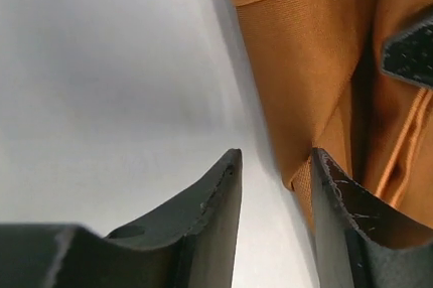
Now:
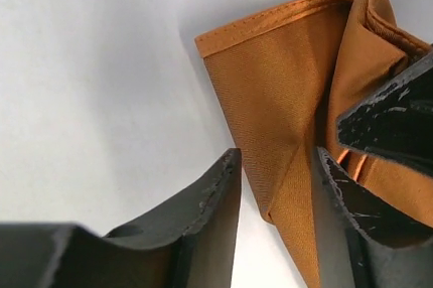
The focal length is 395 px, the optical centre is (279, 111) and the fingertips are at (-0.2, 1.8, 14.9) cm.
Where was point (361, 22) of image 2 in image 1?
out of view
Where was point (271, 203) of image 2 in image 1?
[295, 172]
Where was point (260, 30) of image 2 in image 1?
out of view
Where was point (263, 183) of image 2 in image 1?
[287, 150]
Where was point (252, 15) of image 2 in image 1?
out of view
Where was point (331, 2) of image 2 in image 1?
out of view
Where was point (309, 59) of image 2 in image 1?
[347, 15]
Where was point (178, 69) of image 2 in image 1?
[208, 20]
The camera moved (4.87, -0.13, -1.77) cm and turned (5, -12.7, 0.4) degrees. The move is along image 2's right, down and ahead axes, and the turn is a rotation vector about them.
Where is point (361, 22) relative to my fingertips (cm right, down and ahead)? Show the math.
Same point in image 1: out of view, so can't triangulate
Depth by eye: about 16.6 cm
Right of the camera = (x - centre x) * depth / focal length = (361 - 279) * 16.6 / 395 = 3.4 cm
Down from the camera = (y - centre y) * depth / focal length = (22 - 111) * 16.6 / 395 = -3.7 cm
From the fingertips = (right, down, depth) - fingertips = (3.4, -3.7, 16.6) - (-0.2, 1.8, 14.9) = (3.6, -5.5, 1.7) cm
Between the fingers? no
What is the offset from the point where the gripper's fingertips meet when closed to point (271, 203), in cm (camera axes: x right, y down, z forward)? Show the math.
Same point in image 1: (295, 172)
Lens distortion: small
Corrected for the turn = (295, 172) rotated by (-5, 12.7, -0.4) degrees = (387, 210)
Disparity in x = 387 - 271 = 116 px
Pixels from centre = 387 - 279 = 108 px
Depth = (focal length * move right - pixels from centre * move ahead) / disparity = (395 * 4.87 - 108 * (-1.77)) / 116 = (1923.65 - (-191.16)) / 116 = 2114.81 / 116 = 18.2 cm
Right of the camera = (x - centre x) * depth / focal length = (271 - 279) * 18.2 / 395 = -0.4 cm
Down from the camera = (y - centre y) * depth / focal length = (203 - 111) * 18.2 / 395 = 4.2 cm
From the fingertips = (right, down, depth) - fingertips = (-0.4, 4.2, 18.2) - (-0.2, 1.8, 14.9) = (-0.2, 2.4, 3.3) cm
Between the fingers? no
